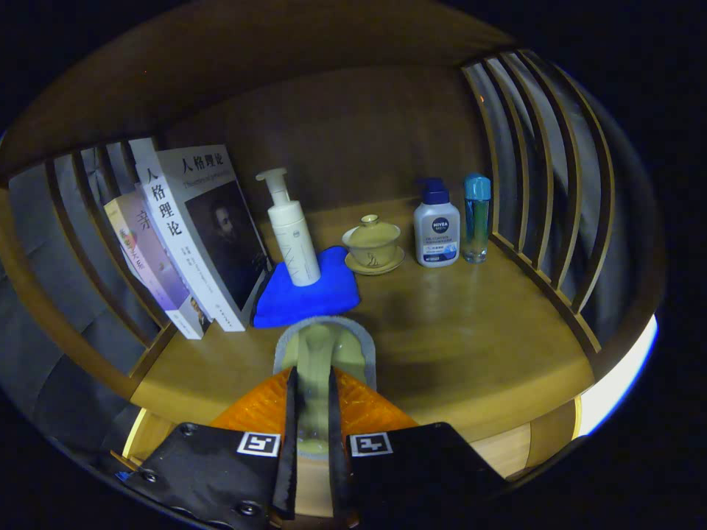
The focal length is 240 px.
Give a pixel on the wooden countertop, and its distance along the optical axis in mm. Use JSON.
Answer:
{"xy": [466, 338], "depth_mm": 220}

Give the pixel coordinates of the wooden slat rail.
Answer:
(82, 242)

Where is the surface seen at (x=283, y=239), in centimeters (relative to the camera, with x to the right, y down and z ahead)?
(-8.9, -3.8, 29.7)

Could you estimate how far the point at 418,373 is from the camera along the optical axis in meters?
0.195

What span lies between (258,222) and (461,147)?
0.372 m

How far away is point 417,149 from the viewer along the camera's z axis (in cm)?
32.7

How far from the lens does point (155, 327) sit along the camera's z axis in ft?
0.831

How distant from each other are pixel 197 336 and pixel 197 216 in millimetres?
186

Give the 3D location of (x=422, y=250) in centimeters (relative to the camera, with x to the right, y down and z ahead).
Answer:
(9.6, -2.3, 32.6)

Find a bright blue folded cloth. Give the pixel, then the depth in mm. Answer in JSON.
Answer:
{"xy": [308, 295], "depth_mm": 292}

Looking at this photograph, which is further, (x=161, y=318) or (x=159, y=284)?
(x=161, y=318)

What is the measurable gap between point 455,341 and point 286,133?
0.389 meters

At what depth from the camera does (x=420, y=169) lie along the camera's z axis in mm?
344

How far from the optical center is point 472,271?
0.316 m

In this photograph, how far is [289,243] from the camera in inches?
11.78

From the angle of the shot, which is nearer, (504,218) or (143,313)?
(143,313)

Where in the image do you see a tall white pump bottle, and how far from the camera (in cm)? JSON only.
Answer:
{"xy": [293, 231], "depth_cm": 29.4}

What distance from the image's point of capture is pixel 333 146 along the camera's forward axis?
325mm

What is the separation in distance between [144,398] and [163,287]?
17.4 cm

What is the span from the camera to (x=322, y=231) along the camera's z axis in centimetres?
40.1

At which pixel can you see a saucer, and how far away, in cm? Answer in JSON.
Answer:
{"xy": [366, 271], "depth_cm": 33.3}

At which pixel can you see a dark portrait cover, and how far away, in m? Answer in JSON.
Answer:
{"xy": [208, 229], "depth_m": 0.242}

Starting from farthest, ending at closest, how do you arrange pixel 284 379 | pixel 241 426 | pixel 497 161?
pixel 497 161
pixel 284 379
pixel 241 426
